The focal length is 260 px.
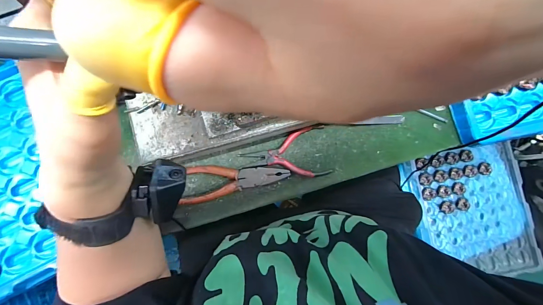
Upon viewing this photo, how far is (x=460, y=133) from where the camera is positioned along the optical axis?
0.36 m

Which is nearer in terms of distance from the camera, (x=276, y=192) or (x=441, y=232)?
(x=276, y=192)

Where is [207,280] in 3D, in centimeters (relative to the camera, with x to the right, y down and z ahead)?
(-6.4, 12.8, 27.1)

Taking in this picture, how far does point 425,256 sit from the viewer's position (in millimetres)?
247

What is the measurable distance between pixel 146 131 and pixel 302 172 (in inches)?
7.98

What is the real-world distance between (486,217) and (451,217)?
0.283 feet

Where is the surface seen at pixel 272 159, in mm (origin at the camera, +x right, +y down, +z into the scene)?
(1, 9, 355)

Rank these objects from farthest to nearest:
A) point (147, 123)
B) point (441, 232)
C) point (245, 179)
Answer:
point (441, 232) → point (245, 179) → point (147, 123)

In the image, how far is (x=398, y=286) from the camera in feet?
0.74

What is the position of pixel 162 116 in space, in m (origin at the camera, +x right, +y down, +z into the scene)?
(-0.130, -0.044, 0.319)

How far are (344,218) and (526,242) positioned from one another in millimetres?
654

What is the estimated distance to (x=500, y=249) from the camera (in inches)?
25.17

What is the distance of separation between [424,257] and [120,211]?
0.27 meters

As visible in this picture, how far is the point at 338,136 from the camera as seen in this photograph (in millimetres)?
369

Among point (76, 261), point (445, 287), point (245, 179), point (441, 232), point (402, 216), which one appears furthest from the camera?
point (441, 232)

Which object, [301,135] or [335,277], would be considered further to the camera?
[301,135]

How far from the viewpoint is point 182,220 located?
354mm

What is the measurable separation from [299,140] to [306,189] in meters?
0.07

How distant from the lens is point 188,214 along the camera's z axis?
35.8cm

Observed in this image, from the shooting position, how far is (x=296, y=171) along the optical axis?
356mm

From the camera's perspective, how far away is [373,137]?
36.6 cm

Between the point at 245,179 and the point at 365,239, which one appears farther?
the point at 245,179

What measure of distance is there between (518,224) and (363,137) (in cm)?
59.3
